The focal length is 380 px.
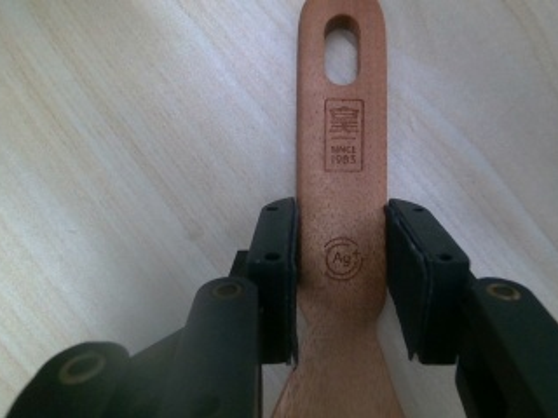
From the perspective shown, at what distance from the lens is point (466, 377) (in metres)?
0.068

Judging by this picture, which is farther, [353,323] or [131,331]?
[131,331]

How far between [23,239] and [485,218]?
139mm

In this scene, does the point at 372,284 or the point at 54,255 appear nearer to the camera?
the point at 372,284

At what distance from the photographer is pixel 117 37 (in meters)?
0.118

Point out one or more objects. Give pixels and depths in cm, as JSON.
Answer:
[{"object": "handle", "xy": [340, 131], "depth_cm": 9.6}]

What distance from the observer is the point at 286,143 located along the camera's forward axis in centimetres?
11.3

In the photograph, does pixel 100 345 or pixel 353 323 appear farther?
pixel 353 323

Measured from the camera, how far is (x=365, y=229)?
0.295ft

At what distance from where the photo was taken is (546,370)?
4.9 centimetres

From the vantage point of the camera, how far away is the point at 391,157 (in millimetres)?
110

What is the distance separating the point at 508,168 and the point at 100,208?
122 millimetres

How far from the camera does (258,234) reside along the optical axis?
8.1 cm

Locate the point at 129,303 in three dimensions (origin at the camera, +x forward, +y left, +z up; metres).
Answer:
(0.117, 0.044, -0.028)

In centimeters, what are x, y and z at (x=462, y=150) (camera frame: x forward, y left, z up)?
(10.8, -5.4, 1.7)

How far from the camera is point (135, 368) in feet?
0.209

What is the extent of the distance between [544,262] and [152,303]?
0.117 m

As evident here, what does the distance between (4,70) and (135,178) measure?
0.053 meters
